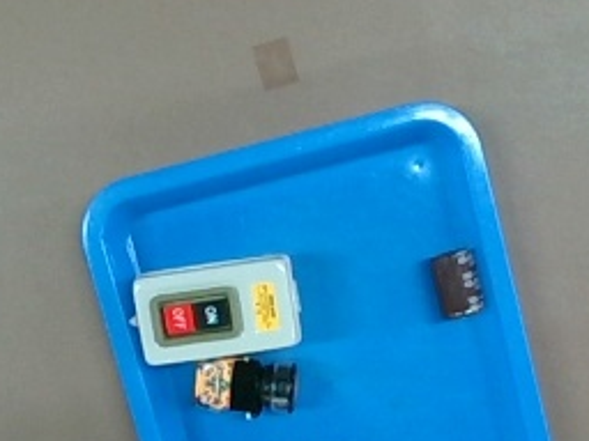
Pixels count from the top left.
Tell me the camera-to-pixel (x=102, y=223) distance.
583 millimeters

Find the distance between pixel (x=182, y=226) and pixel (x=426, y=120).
176 millimeters

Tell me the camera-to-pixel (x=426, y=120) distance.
579 millimeters

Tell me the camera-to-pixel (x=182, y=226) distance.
608 millimeters

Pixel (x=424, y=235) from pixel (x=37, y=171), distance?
263 millimeters

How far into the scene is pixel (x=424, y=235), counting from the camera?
602 millimeters

